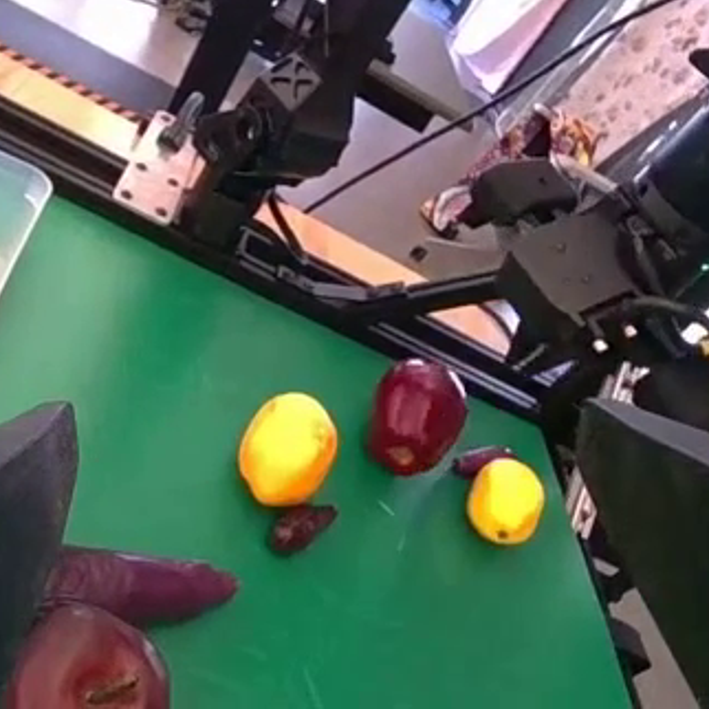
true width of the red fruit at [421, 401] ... 6 centimeters
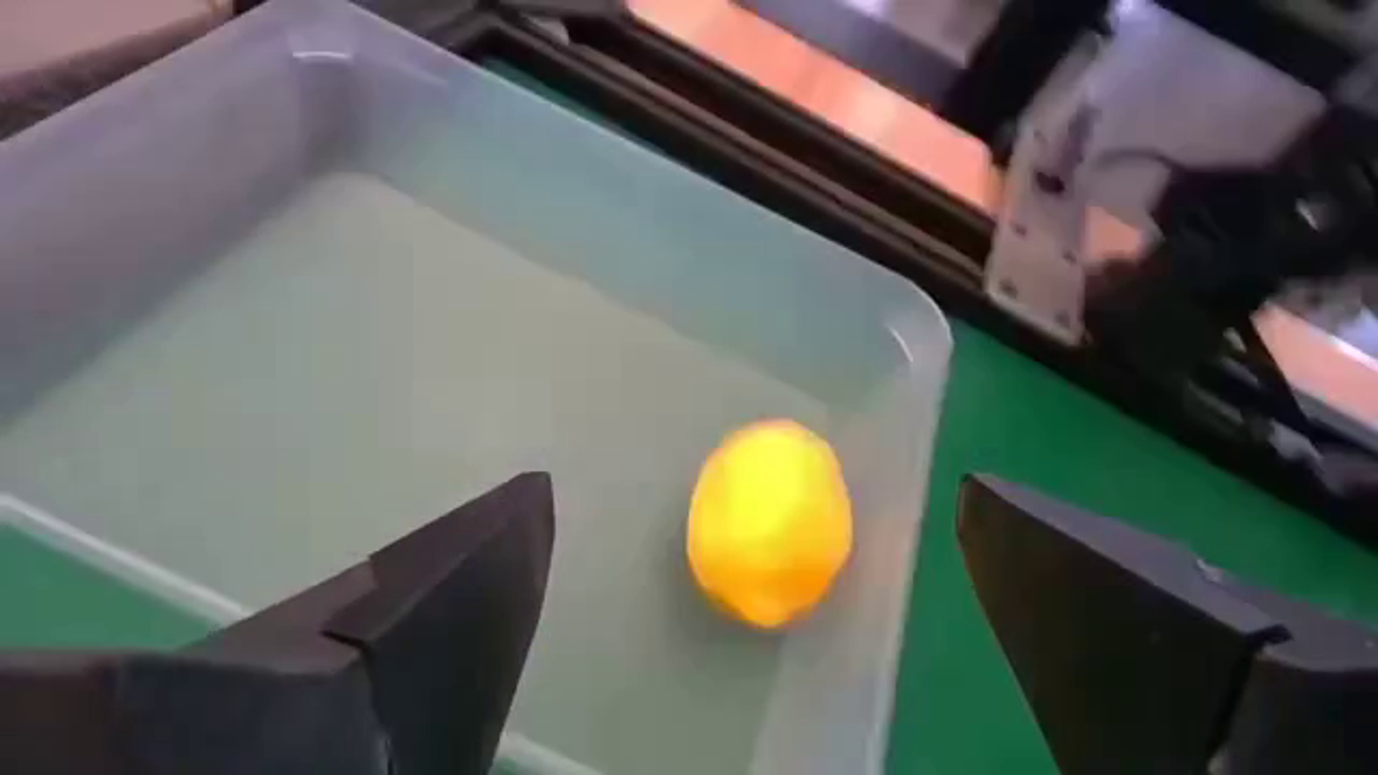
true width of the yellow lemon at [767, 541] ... 5 centimeters
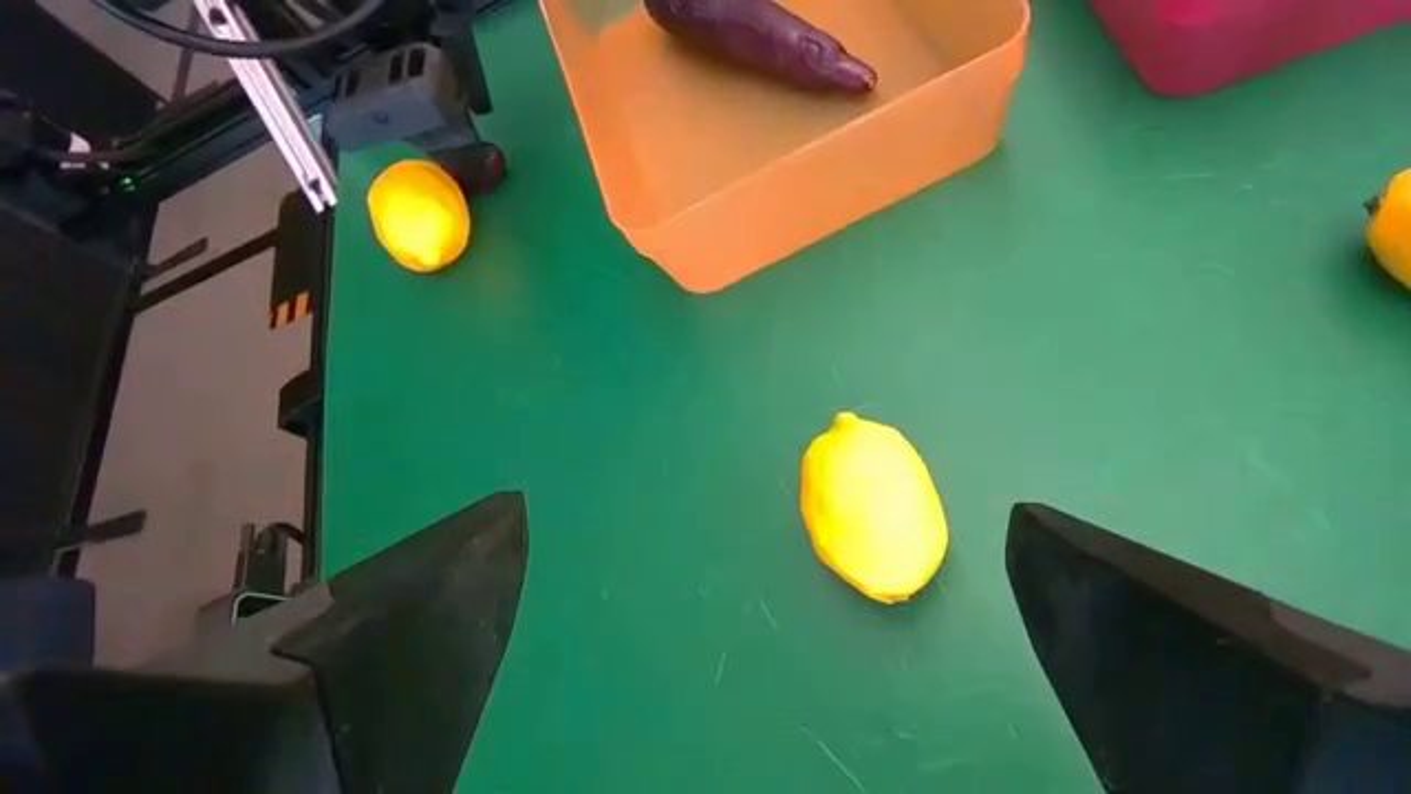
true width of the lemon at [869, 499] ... 6 centimeters
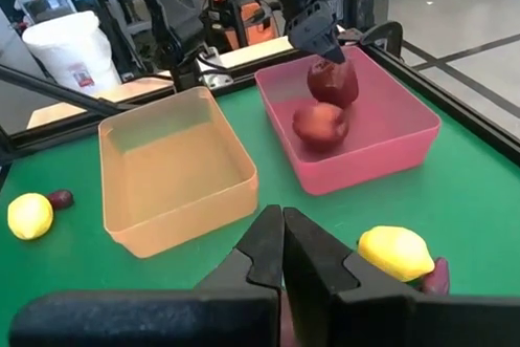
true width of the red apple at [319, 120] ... 7 centimeters
